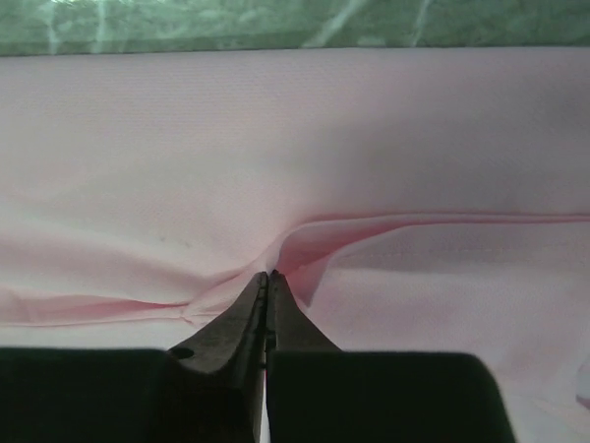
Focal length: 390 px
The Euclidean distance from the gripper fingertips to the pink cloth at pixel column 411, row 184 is 6.4 centimetres.
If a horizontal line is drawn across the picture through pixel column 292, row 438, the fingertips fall above it.
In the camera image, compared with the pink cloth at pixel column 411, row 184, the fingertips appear lower.
